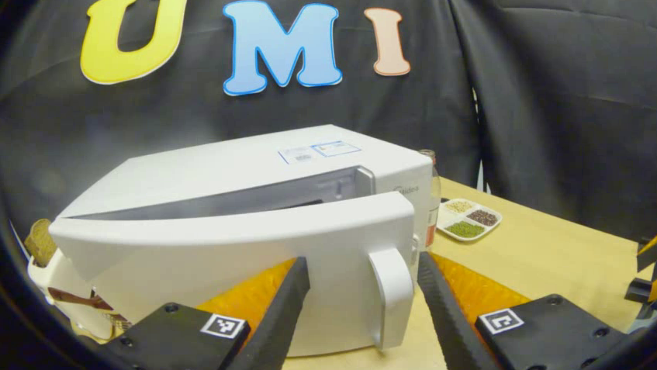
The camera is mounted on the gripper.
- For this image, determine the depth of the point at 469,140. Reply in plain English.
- The estimated depth of the point at 469,140 from the camera is 98 cm.
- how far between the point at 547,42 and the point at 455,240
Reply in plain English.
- From the point at 547,42 to the point at 455,240 it is 97 cm.
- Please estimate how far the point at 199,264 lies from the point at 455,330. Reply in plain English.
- The vector from the point at 199,264 to the point at 455,330 has a length of 14 cm.
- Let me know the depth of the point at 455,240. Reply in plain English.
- The depth at the point at 455,240 is 49 cm.
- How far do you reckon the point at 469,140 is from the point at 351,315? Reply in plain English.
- Going straight from the point at 469,140 to the point at 351,315 covers 107 cm.
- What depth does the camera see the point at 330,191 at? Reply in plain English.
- By my estimate, the point at 330,191 is 24 cm from the camera.
